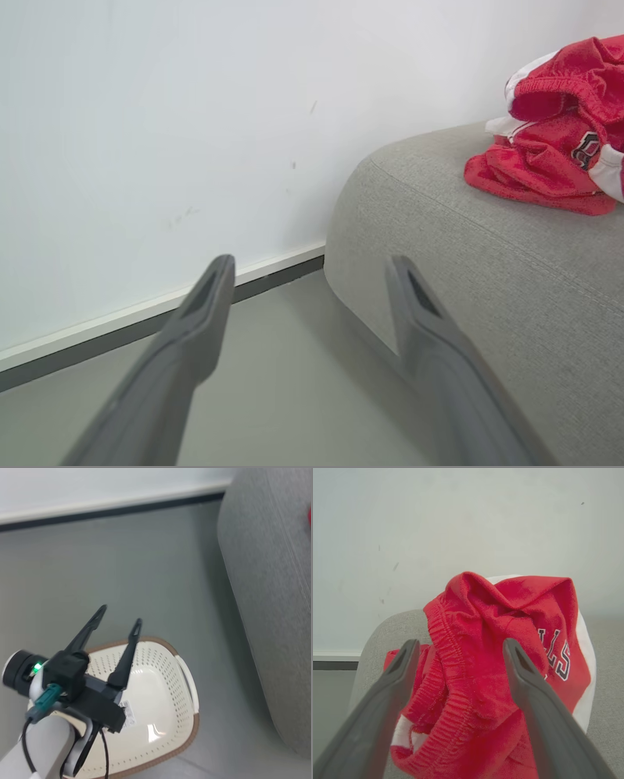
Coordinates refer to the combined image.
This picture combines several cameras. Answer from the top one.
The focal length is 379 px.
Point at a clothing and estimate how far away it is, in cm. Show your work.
Position in the image: (579, 129)
Opposite edges: (557, 51), (573, 212)
Size in the image = √((573 − 557)² + (212 − 51)²) = 162 px
Real size ≈ 16.1 cm
Distance = focal length × real size ÷ size in the image = 379 × 16.1 ÷ 162 = 37.7 cm
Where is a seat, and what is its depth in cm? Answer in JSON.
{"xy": [589, 309], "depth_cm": 33.3}
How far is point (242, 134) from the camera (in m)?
0.543
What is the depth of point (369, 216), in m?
0.501
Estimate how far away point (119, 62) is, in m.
0.410
